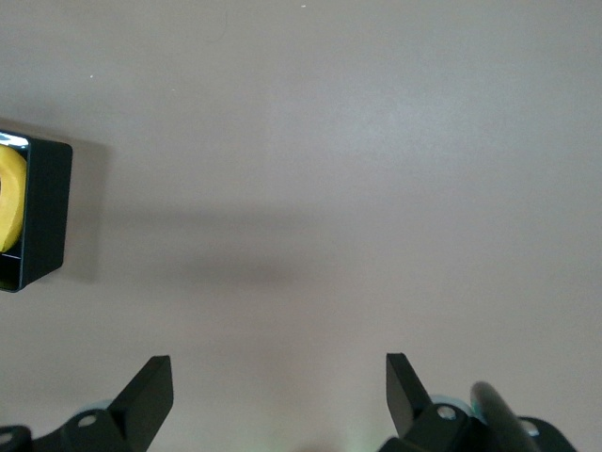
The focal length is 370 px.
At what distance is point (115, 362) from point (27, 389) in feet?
0.639

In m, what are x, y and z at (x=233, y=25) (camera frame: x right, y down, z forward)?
(-0.109, -0.315, 0.565)

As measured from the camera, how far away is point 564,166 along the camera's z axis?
56.9 cm

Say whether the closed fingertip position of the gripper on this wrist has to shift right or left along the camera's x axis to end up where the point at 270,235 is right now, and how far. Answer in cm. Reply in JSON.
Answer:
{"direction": "left", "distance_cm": 4.5}

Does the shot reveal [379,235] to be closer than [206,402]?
Yes

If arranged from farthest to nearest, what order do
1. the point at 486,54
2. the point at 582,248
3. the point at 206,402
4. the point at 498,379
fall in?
the point at 206,402 → the point at 498,379 → the point at 582,248 → the point at 486,54

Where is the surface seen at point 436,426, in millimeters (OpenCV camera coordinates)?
(36, 54, 98)

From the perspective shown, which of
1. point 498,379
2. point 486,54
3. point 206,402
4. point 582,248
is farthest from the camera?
point 206,402

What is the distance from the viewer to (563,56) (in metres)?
0.541

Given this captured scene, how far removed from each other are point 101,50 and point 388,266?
0.589 metres

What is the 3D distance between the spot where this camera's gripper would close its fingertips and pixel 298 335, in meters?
0.503

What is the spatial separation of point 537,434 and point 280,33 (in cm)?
59.6

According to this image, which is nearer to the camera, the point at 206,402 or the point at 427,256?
the point at 427,256

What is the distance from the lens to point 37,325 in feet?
2.238

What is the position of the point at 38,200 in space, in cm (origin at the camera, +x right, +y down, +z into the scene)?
(-40.0, -4.1, 54.3)

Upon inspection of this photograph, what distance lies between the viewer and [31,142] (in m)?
0.509

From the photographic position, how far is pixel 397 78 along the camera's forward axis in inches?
22.15

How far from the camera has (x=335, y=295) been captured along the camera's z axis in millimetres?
630

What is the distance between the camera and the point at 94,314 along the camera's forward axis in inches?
26.37

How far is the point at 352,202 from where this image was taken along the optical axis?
23.66 inches

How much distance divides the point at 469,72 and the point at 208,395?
0.716m

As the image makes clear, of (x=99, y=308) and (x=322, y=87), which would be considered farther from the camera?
(x=99, y=308)

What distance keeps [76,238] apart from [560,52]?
84.6 centimetres

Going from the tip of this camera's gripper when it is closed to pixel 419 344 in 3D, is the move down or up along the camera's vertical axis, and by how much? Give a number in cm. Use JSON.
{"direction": "down", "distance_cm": 14.5}

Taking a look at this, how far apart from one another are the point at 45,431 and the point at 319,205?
2.328 feet

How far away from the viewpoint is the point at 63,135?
2.013 feet

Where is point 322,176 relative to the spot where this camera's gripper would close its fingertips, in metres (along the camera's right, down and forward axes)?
(0.041, -0.143, 0.433)
